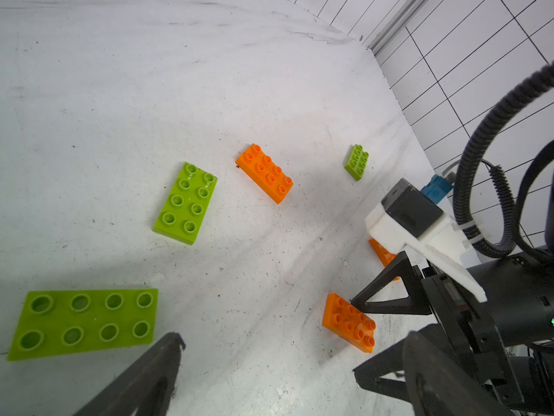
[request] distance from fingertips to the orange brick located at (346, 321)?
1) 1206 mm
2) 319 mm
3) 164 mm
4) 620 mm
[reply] 3
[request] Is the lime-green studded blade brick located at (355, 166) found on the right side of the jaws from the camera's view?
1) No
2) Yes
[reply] 2
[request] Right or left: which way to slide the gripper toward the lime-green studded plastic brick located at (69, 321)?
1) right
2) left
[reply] 2
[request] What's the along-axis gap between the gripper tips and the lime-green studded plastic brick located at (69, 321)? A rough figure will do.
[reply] 26 mm
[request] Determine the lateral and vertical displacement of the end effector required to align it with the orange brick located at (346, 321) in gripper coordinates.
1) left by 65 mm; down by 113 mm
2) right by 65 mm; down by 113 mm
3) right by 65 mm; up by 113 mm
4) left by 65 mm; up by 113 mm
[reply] 2
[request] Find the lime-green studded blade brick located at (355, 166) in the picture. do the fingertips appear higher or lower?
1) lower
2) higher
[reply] 1
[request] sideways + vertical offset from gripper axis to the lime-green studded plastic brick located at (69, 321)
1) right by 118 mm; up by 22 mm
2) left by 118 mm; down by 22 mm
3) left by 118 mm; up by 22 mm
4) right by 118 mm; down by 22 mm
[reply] 2
